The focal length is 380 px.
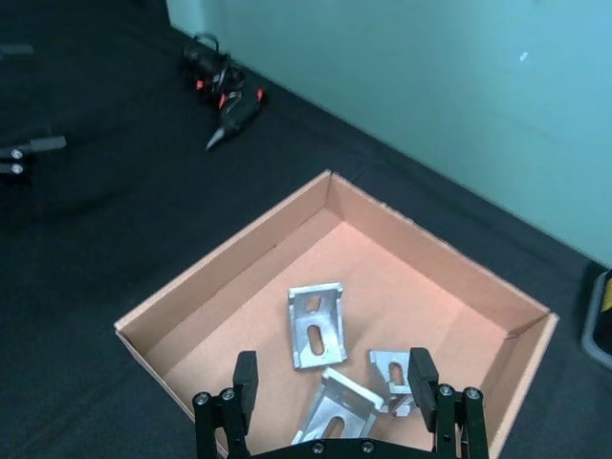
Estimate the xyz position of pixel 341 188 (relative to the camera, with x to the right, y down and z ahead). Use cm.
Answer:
(3.1, -3.5, 32.1)

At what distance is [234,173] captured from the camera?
368 mm

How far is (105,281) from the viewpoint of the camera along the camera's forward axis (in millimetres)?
278

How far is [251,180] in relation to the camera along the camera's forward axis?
0.365 meters

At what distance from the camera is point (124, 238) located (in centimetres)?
30.4

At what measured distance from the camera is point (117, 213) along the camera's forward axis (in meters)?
0.321

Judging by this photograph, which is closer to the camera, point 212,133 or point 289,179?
point 289,179

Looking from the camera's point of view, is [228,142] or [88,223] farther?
[228,142]

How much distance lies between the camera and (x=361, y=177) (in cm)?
38.2

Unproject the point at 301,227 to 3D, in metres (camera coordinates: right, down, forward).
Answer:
(-0.003, -0.003, 0.330)

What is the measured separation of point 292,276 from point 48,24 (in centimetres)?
53.4

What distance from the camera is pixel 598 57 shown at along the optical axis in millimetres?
471

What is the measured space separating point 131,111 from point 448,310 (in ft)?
1.254

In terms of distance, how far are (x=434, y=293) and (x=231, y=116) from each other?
0.872ft

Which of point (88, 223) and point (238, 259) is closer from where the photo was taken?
point (238, 259)

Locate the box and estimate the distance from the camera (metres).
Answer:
(250, 253), 0.289 metres

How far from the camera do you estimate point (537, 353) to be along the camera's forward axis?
23.2 cm

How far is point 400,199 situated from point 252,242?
0.162 metres
